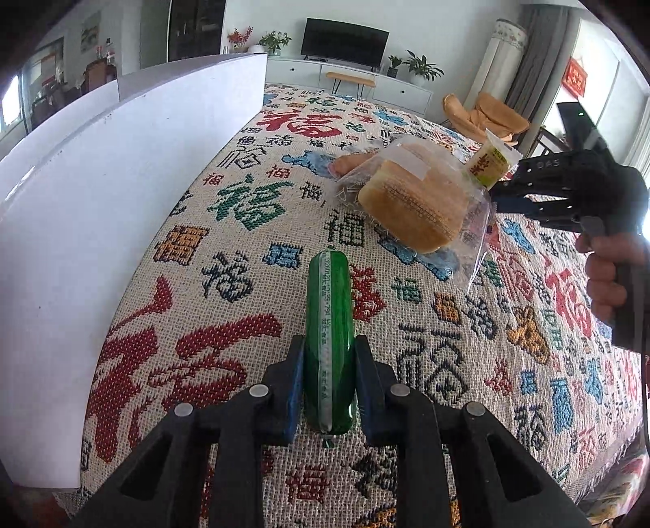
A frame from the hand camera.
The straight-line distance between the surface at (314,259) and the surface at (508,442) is 12.1 centimetres.
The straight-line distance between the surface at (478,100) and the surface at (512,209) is 251.6 centimetres.
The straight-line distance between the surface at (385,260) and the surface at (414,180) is 5.9 centimetres.
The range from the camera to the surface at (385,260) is 17.3 centimetres.
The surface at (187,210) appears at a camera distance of 17.0 centimetres.
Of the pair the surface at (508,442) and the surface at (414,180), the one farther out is the surface at (414,180).
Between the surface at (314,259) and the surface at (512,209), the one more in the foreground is the surface at (314,259).
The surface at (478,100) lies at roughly 162.6 centimetres from the camera.
